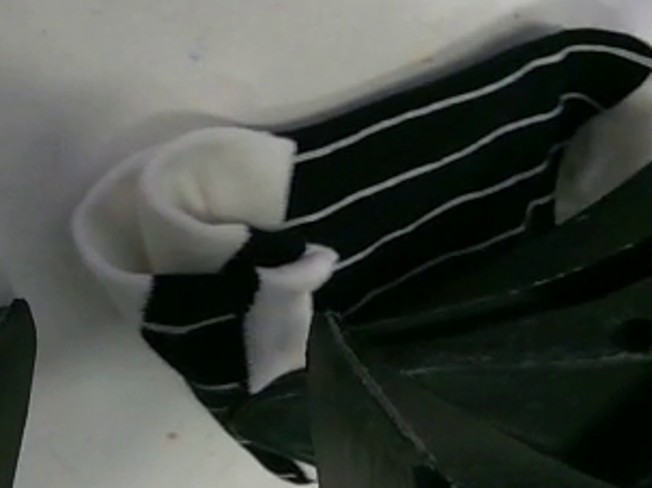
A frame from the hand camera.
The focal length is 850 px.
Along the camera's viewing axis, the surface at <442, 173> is 20.4 cm out.
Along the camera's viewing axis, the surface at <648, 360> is 16.8 cm out.
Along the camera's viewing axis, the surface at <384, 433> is 9.3 cm out.
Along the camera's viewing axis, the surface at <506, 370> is 17.1 cm out.
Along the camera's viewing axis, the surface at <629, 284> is 18.4 cm out.
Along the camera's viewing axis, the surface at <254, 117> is 16.6 cm out.
